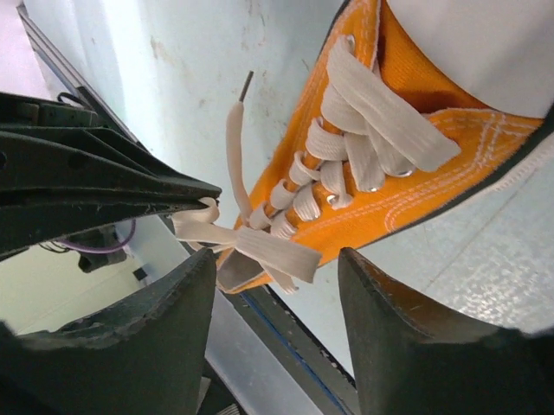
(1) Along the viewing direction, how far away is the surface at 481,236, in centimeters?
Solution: 17.2 cm
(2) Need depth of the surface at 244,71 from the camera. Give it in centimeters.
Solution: 24.4 cm
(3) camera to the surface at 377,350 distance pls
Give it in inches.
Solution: 3.5 in
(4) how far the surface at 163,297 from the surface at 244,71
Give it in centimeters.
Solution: 18.9 cm
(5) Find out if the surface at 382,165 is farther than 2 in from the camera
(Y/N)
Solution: Y
